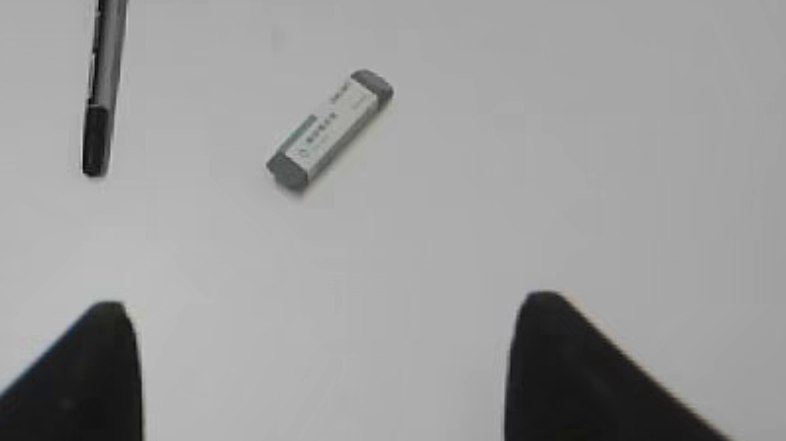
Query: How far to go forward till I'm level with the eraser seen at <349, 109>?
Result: 25.7 centimetres
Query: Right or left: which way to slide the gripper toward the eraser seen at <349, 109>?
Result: right
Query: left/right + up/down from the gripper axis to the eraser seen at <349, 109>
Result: right: 1.2 centimetres, down: 6.2 centimetres
